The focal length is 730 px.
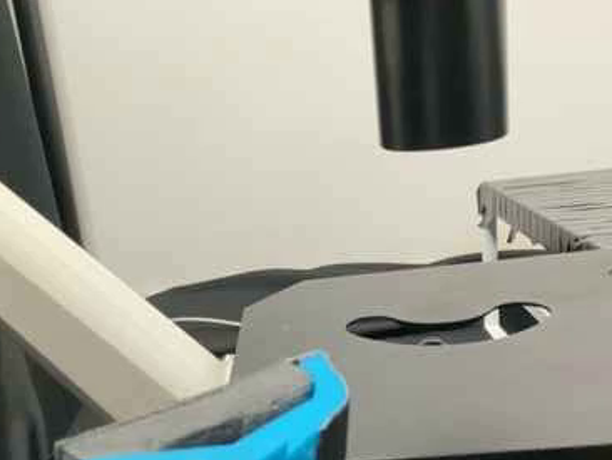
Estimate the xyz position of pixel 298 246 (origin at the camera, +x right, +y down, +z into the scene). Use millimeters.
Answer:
(-13, 28, 1216)

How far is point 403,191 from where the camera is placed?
1.182 m

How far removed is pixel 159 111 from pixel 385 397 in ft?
3.273

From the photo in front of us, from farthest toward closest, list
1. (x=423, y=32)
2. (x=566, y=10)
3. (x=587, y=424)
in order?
(x=566, y=10), (x=423, y=32), (x=587, y=424)

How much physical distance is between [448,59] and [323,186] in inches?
36.55

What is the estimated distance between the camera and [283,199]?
1201mm

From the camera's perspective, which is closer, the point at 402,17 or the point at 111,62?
the point at 402,17

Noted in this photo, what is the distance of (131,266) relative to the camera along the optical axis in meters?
1.251

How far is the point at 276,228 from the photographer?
3.978 ft

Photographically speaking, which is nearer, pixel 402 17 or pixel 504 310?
pixel 402 17

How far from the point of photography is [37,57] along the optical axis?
115.6 cm

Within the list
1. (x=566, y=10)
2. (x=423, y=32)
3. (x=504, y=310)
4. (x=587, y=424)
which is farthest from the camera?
(x=566, y=10)

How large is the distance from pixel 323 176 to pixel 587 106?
0.397 m

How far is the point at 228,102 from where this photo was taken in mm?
1173

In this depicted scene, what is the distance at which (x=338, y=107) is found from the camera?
3.816 ft

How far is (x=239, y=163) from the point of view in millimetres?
1193

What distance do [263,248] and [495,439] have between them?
1.006 metres

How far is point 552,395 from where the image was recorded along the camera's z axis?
24.9cm

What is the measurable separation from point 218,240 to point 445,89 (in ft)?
3.223

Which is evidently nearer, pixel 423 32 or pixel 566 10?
pixel 423 32

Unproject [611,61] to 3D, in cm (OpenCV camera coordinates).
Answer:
(43.4, -24.0, 112.3)

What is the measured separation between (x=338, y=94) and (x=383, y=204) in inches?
7.39

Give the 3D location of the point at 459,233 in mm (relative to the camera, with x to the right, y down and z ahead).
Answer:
(240, 7, 1189)
